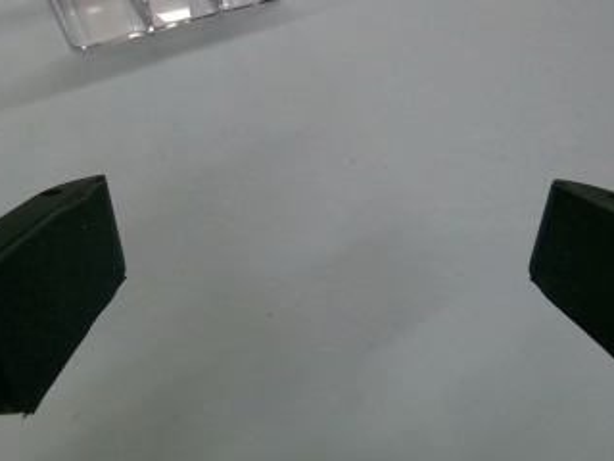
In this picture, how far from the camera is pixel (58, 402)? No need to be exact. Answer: 14 cm.
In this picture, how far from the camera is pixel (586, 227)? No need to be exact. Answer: 8 cm.
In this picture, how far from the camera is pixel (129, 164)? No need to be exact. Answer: 19 cm.
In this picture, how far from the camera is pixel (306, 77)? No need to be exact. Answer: 23 cm.
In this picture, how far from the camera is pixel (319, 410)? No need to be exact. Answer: 15 cm.
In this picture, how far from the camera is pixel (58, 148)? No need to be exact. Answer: 19 cm.
